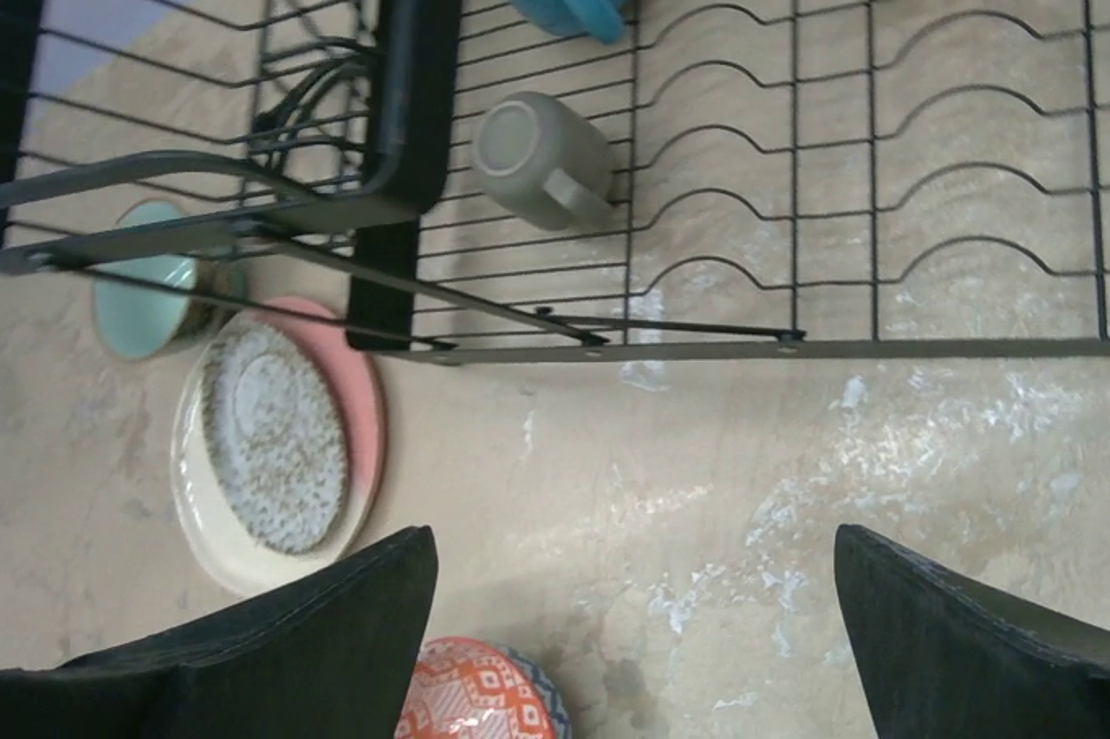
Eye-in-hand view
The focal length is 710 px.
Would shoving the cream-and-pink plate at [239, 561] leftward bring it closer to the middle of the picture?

no

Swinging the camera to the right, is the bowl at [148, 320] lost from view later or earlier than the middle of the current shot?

earlier

